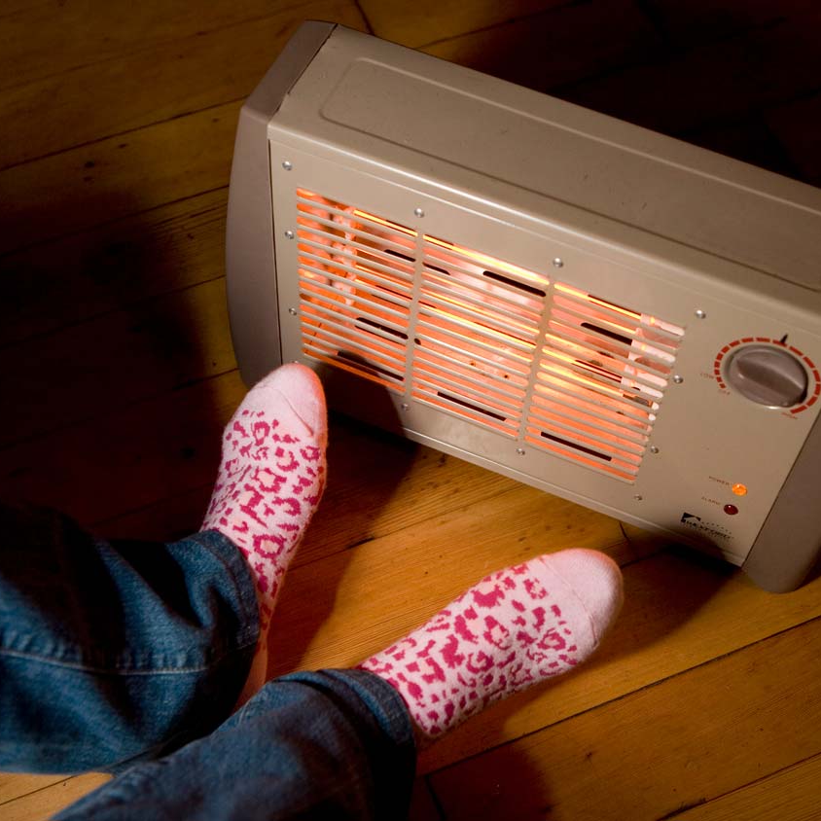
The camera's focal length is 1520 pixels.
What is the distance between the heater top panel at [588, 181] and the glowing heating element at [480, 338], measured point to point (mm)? 132
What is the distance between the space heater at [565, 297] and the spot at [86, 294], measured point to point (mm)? 503
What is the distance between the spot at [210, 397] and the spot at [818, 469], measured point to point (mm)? 511
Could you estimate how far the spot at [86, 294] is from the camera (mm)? 1292
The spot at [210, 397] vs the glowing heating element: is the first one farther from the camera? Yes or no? Yes
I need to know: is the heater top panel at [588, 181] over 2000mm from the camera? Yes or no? No
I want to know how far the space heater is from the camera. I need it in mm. 969
